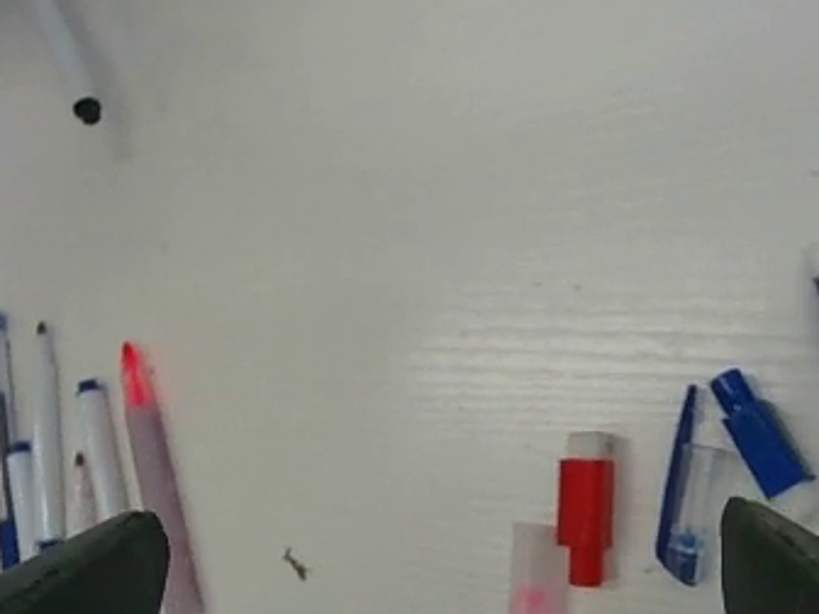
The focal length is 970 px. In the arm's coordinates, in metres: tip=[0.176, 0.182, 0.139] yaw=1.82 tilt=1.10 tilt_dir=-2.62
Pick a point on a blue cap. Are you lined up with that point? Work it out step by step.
Blue cap: pixel (751, 422)
Where the gripper would land if lowered straight down: (662, 540)
Error right in the image ≈ 0.027 m
Error up in the image ≈ 0.027 m
Image right, in the arm's axes = (cos(yaw), sin(yaw)) = (cos(1.82), sin(1.82)) = (-0.247, 0.969)
Image up, in the arm's axes = (-sin(yaw), cos(yaw)) = (-0.969, -0.247)
Move = error right · image right + error up · image up = 0.027 · (-0.247, 0.969) + 0.027 · (-0.969, -0.247) = (-0.033, 0.019) m
Target = tip + move = (0.176, 0.182) + (-0.033, 0.019) = (0.143, 0.201) m
Distance to move = √((-0.033)² + 0.019²) = 0.038 m
Lined up (within 0.02 m)? 0.038 ≥ 0.02, so no
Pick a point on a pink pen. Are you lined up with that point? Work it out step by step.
Pink pen: pixel (145, 422)
Where the gripper would land if lowered straight down: (662, 540)
Error right in the image ≈ -0.181 m
Error up in the image ≈ 0.043 m
Image right, in the arm's axes = (cos(yaw), sin(yaw)) = (cos(1.82), sin(1.82)) = (-0.247, 0.969)
Image up, in the arm's axes = (-sin(yaw), cos(yaw)) = (-0.969, -0.247)
Move = error right · image right + error up · image up = -0.181 · (-0.247, 0.969) + 0.043 · (-0.969, -0.247) = (0.003, -0.186) m
Target = tip + move = (0.176, 0.182) + (0.003, -0.186) = (0.179, -0.004) m
Distance to move = √(0.003² + (-0.186)²) = 0.186 m
Lined up (within 0.02 m)? 0.186 ≥ 0.02, so no
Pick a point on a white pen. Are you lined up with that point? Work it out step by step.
White pen: pixel (47, 400)
Where the gripper would land if lowered straight down: (662, 540)
Error right in the image ≈ -0.234 m
Error up in the image ≈ 0.055 m
Image right, in the arm's axes = (cos(yaw), sin(yaw)) = (cos(1.82), sin(1.82)) = (-0.247, 0.969)
Image up, in the arm's axes = (-sin(yaw), cos(yaw)) = (-0.969, -0.247)
Move = error right · image right + error up · image up = -0.234 · (-0.247, 0.969) + 0.055 · (-0.969, -0.247) = (0.005, -0.240) m
Target = tip + move = (0.176, 0.182) + (0.005, -0.240) = (0.181, -0.058) m
Distance to move = √(0.005² + (-0.240)²) = 0.240 m
Lined up (within 0.02 m)? 0.240 ≥ 0.02, so no
